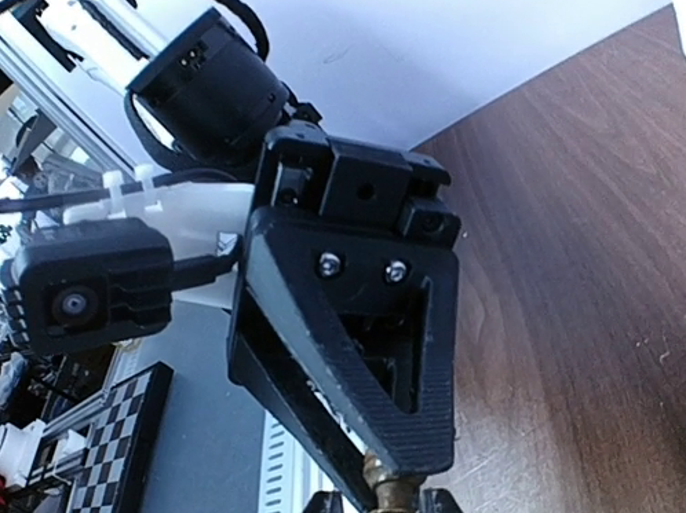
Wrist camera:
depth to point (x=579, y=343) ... 10.9 inches
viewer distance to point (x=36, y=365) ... 100.5 inches
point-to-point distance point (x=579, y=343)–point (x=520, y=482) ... 3.9 inches
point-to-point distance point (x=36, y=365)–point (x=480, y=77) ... 122.0 inches
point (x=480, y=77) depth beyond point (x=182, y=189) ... 16.5 inches
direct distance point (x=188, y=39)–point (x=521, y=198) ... 12.6 inches
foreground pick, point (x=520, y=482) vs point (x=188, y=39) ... Point (x=188, y=39)
